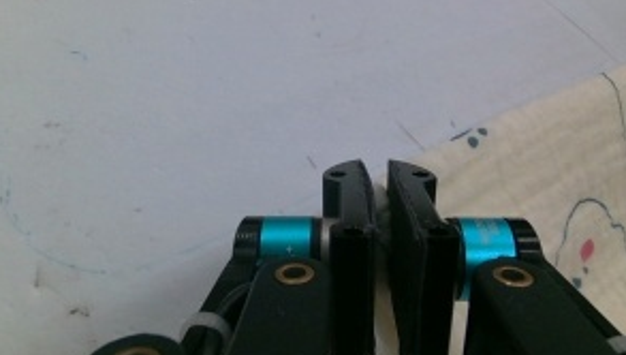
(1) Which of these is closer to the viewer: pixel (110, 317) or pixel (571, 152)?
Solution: pixel (110, 317)
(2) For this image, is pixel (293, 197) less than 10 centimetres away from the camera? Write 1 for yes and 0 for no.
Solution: 0
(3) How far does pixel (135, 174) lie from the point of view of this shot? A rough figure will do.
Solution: ~15 centimetres
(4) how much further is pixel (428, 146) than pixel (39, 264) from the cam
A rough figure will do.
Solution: ~5 centimetres
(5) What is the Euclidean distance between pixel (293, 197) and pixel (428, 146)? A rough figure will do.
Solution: ~6 centimetres
